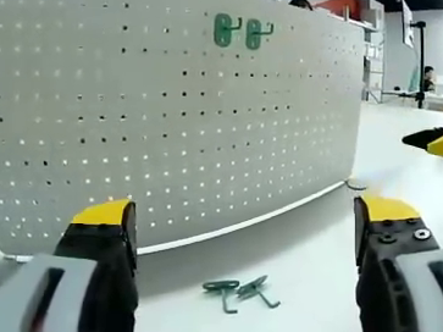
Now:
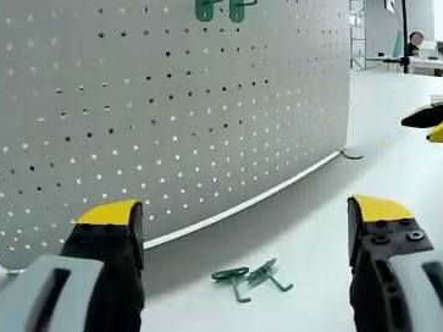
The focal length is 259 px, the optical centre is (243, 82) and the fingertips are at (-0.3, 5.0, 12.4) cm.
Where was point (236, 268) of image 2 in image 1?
[227, 280]
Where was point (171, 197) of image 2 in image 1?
[174, 207]
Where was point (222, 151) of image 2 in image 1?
[228, 170]
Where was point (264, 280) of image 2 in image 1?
[253, 295]
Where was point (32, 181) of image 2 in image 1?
[43, 175]
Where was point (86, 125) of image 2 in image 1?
[101, 130]
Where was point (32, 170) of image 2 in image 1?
[45, 165]
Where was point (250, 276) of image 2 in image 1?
[240, 290]
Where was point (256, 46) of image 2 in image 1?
[270, 74]
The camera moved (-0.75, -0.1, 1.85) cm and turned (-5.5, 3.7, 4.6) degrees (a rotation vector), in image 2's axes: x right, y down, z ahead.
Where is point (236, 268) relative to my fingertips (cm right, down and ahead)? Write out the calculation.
Match in image 1: (227, 280)
Lens distortion: too large to triangulate
Depth by eye ≈ 25.9 cm
Right of the camera ≈ -0.8 cm
Down from the camera ≈ 23.0 cm
Offset = (right, down, depth) − fingertips = (-0.8, 23.0, 25.9) − (-0.3, 5.0, 12.4) = (-0.5, 18.0, 13.5) cm
Is that point where the fingertips would close? no
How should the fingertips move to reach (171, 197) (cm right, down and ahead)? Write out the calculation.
Match in image 1: (174, 207)
Lens distortion: too large to triangulate
Depth by eye ≈ 30.8 cm
Right of the camera ≈ -9.4 cm
Down from the camera ≈ 15.2 cm
Offset = (right, down, depth) − fingertips = (-9.4, 15.2, 30.8) − (-0.3, 5.0, 12.4) = (-9.1, 10.2, 18.4) cm
Is that point where the fingertips would close? no
